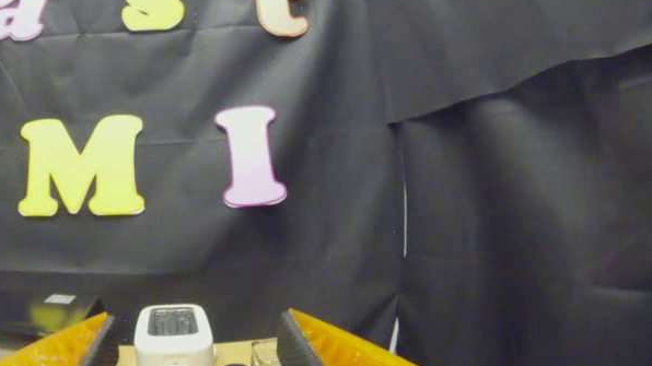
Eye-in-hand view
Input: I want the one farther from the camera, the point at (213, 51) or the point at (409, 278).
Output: The point at (409, 278)
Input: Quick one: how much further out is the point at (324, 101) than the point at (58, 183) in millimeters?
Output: 331 mm
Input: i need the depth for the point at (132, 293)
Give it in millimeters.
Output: 757 mm
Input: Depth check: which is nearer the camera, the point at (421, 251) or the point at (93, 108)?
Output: The point at (93, 108)
